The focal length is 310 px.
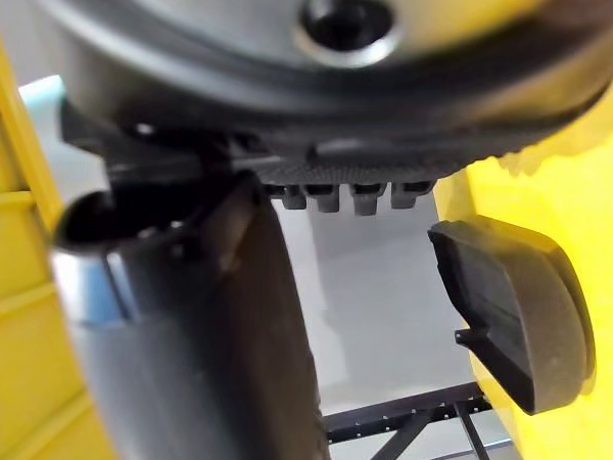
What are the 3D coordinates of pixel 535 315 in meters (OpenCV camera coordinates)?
(0.149, 0.055, 0.192)

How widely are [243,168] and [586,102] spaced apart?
0.239ft

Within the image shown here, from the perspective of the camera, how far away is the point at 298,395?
74mm

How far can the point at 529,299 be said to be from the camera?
19.3 cm

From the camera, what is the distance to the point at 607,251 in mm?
166

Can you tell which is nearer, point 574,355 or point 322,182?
point 322,182

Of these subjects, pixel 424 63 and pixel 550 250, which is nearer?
pixel 424 63

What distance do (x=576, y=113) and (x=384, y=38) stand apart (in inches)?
2.02

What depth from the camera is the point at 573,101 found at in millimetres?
57

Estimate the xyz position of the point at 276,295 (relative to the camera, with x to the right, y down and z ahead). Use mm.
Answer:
(-6, 14, 67)

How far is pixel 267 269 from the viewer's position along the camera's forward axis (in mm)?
64

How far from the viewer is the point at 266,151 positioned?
6.1 centimetres

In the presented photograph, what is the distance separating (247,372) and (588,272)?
0.23m

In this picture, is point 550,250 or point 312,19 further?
point 550,250

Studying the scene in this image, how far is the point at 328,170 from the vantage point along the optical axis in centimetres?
7.1

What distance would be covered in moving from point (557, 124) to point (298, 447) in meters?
0.09

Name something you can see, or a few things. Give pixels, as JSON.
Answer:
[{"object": "housing", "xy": [517, 310]}]

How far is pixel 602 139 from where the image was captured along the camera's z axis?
0.15 meters
